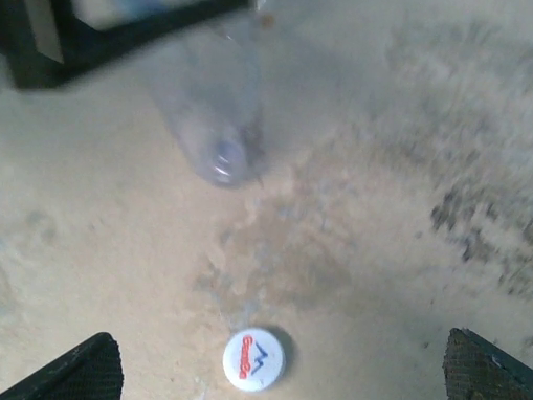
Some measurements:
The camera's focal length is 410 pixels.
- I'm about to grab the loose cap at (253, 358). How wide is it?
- Roughly 33 mm.
